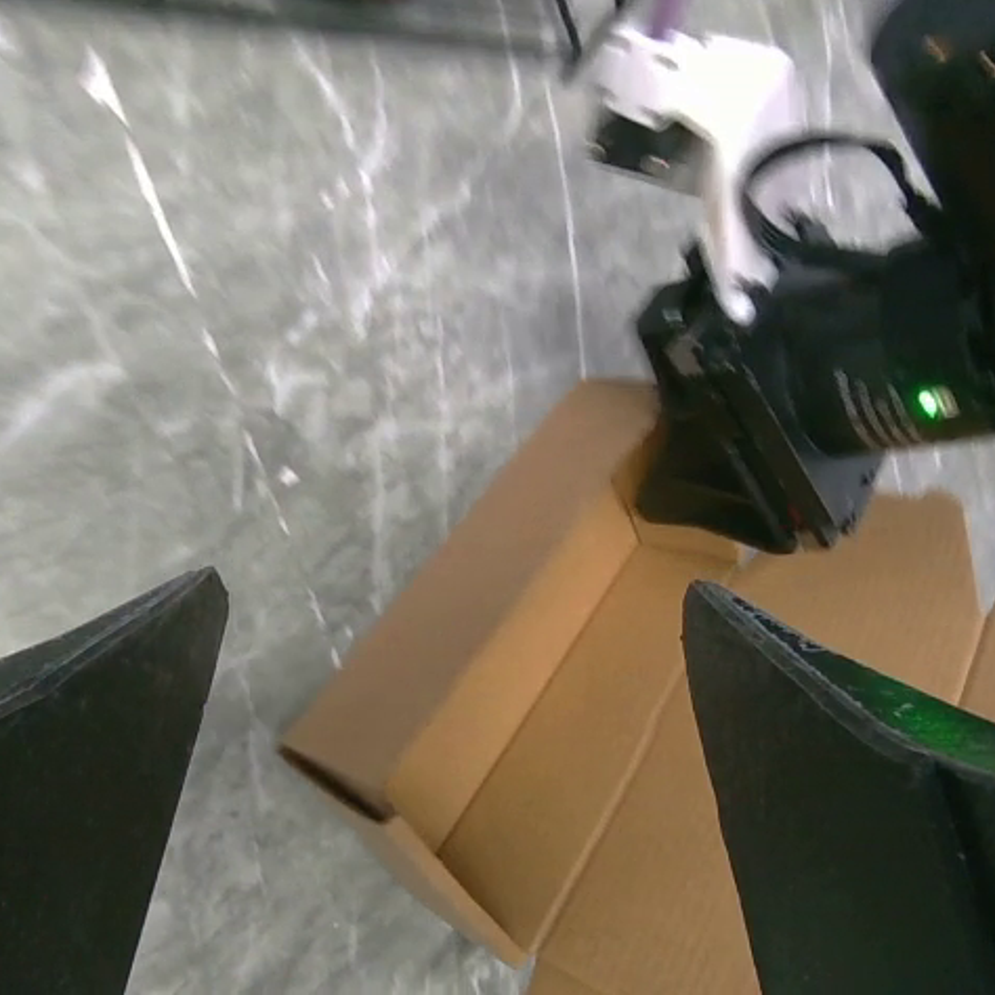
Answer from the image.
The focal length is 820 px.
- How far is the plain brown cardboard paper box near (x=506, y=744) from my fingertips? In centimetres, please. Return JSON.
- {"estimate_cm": 18.4}
